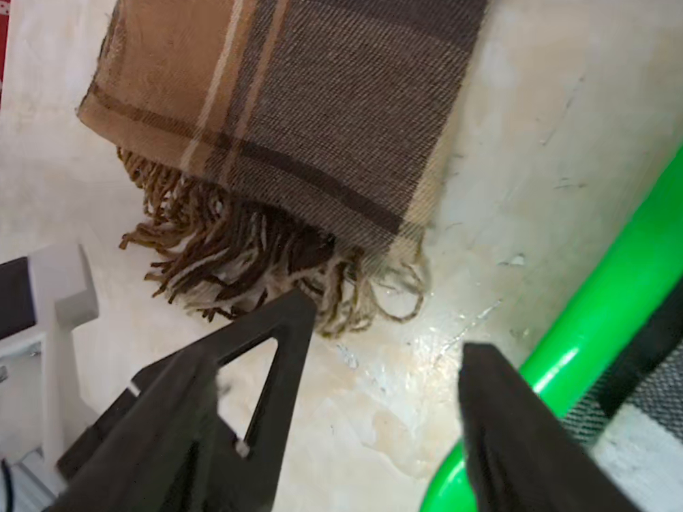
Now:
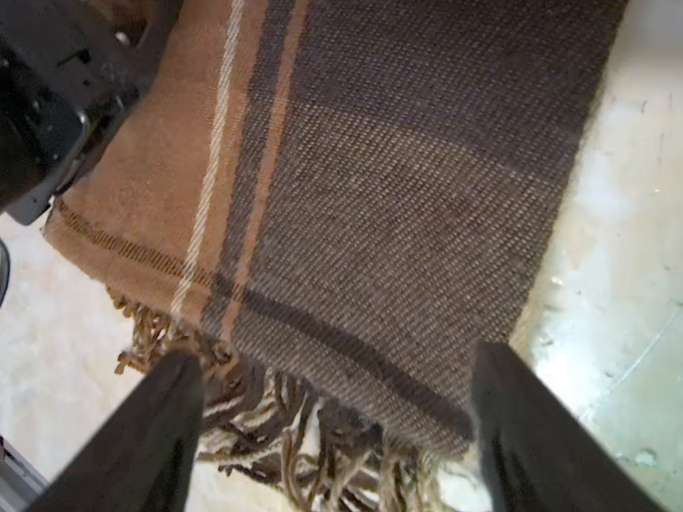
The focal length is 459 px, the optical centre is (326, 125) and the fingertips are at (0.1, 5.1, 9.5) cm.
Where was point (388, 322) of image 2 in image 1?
[346, 157]
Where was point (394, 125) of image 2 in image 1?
[362, 15]
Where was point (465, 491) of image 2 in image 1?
[393, 298]
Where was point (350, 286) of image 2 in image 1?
[320, 133]
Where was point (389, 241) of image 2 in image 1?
[351, 98]
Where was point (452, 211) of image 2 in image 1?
[396, 73]
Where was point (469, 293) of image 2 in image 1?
[403, 128]
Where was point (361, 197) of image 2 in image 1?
[334, 67]
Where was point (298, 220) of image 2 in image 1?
[287, 85]
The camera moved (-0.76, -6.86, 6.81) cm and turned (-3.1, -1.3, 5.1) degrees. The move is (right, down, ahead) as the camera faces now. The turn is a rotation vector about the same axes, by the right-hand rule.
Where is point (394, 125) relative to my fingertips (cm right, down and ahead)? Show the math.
Match in image 1: (362, 15)
Lens distortion: small, but non-square pixels can throw off triangulation
Estimated depth ≈ 16.9 cm
Right of the camera = (x − centre x) × depth / focal length = (394 − 326) × 16.9 / 459 = 2.5 cm
Down from the camera = (y − centre y) × depth / focal length = (125 − 125) × 16.9 / 459 = 0.0 cm
From the fingertips = (right, down, depth) − fingertips = (2.5, 0.0, 16.9) − (0.1, 5.1, 9.5) = (2.4, -5.1, 7.4) cm
Between the fingers? no
